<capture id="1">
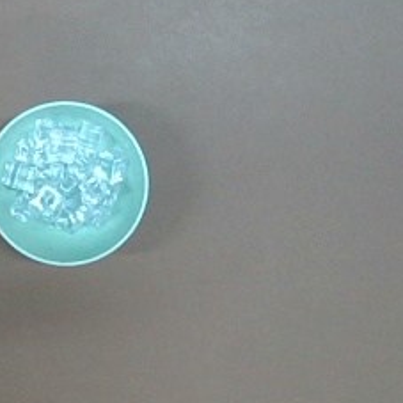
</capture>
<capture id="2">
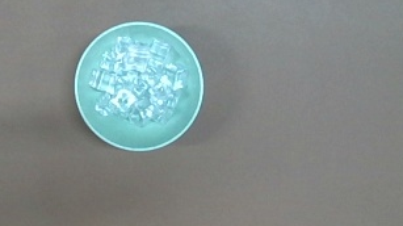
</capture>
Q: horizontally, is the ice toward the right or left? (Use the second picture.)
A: left
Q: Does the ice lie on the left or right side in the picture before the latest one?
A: left
